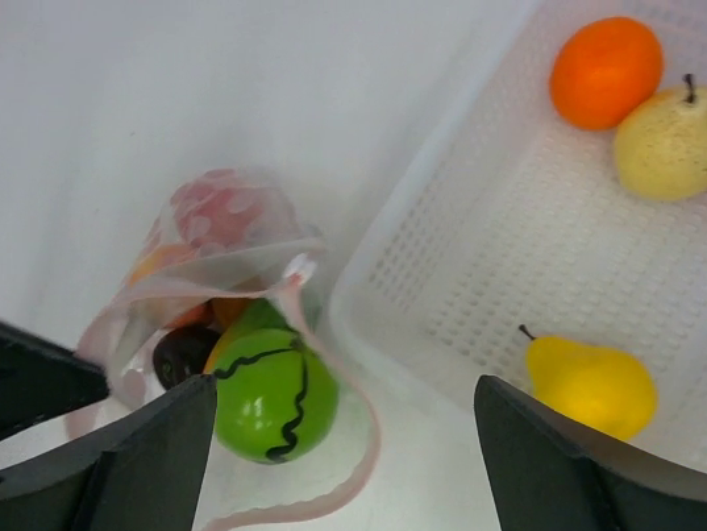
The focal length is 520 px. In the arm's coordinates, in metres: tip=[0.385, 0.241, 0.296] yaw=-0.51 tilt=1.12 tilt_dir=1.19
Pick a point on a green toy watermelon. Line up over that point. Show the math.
Green toy watermelon: pixel (278, 391)
Spot straight below the gripper: (425, 418)
Gap right in the picture ≈ -0.075 m
Gap up in the picture ≈ 0.013 m
Picture right, in the arm's axes = (cos(yaw), sin(yaw)) = (cos(-0.51), sin(-0.51)) = (0.873, -0.488)
Picture up, in the arm's axes = (-sin(yaw), cos(yaw)) = (0.488, 0.873)
Move = gap right * picture right + gap up * picture up = -0.075 * (0.873, -0.488) + 0.013 * (0.488, 0.873) = (-0.059, 0.048) m
New position = tip + move = (0.385, 0.241) + (-0.059, 0.048) = (0.326, 0.289) m
Length of the move = sqrt((-0.059)^2 + 0.048^2) = 0.076 m
Lined up before moving (within 0.02 m)? 0.076 >= 0.02, so no
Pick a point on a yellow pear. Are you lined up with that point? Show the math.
Yellow pear: pixel (676, 141)
Spot straight below the gripper: (425, 418)
Gap right in the picture ≈ 0.168 m
Gap up in the picture ≈ 0.172 m
Picture right, in the arm's axes = (cos(yaw), sin(yaw)) = (cos(-0.51), sin(-0.51)) = (0.873, -0.488)
Picture up, in the arm's axes = (-sin(yaw), cos(yaw)) = (0.488, 0.873)
Move = gap right * picture right + gap up * picture up = 0.168 * (0.873, -0.488) + 0.172 * (0.488, 0.873) = (0.231, 0.068) m
New position = tip + move = (0.385, 0.241) + (0.231, 0.068) = (0.616, 0.309) m
Length of the move = sqrt(0.231^2 + 0.068^2) = 0.241 m
Lined up (within 0.02 m)? 0.241 >= 0.02, so no
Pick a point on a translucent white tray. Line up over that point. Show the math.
Translucent white tray: pixel (508, 227)
Spot straight below the gripper: (425, 418)
Gap right in the picture ≈ 0.063 m
Gap up in the picture ≈ 0.157 m
Picture right, in the arm's axes = (cos(yaw), sin(yaw)) = (cos(-0.51), sin(-0.51)) = (0.873, -0.488)
Picture up, in the arm's axes = (-sin(yaw), cos(yaw)) = (0.488, 0.873)
Move = gap right * picture right + gap up * picture up = 0.063 * (0.873, -0.488) + 0.157 * (0.488, 0.873) = (0.132, 0.106) m
New position = tip + move = (0.385, 0.241) + (0.132, 0.106) = (0.517, 0.347) m
Length of the move = sqrt(0.132^2 + 0.106^2) = 0.169 m
Lined up before moving (within 0.02 m)? 0.169 >= 0.02, so no
